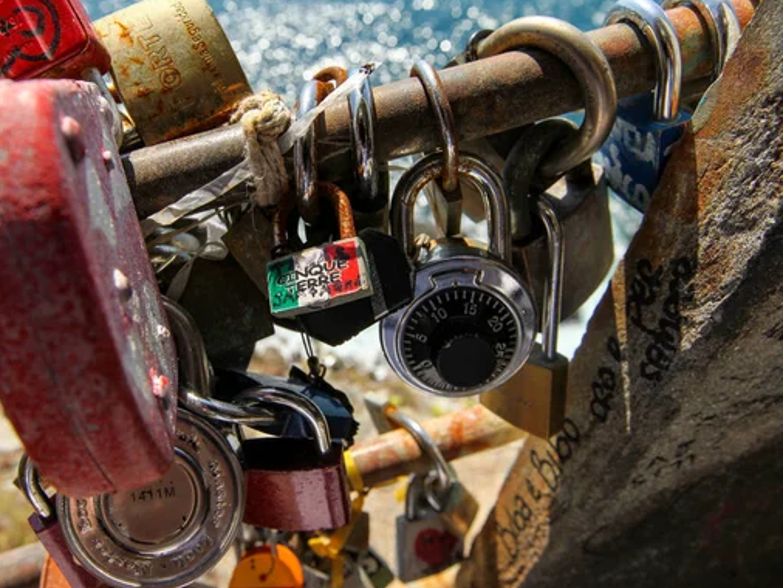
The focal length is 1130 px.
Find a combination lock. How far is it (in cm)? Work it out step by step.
Position in the image: (458, 296)
Opposite edges: (440, 153), (465, 395)
Apparent span = √((465 − 440)² + (395 − 153)²) = 243 px
Physical span ≈ 7.8 cm
Depth = focal length × physical span / apparent span = 1130 × 7.8 / 243 = 36.3 cm
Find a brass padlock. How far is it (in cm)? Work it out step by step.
Position in the image: (545, 362)
Opposite edges: (529, 430), (548, 198)
Apparent span = √((548 − 529)² + (430 − 198)²) = 233 px
Physical span ≈ 8.6 cm
Depth = focal length × physical span / apparent span = 1130 × 8.6 / 233 = 41.7 cm
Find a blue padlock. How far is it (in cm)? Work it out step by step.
Position in the image: (646, 109)
Opposite edges: (636, 208), (655, 2)
Apparent span = √((655 − 636)² + (208 − 2)²) = 207 px
Physical span ≈ 6.8 cm
Depth = focal length × physical span / apparent span = 1130 × 6.8 / 207 = 37.1 cm
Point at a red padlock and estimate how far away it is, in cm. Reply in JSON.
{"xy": [51, 279], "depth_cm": 23.5}
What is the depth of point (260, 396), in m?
0.350
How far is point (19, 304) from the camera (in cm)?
23.5
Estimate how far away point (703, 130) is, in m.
0.356
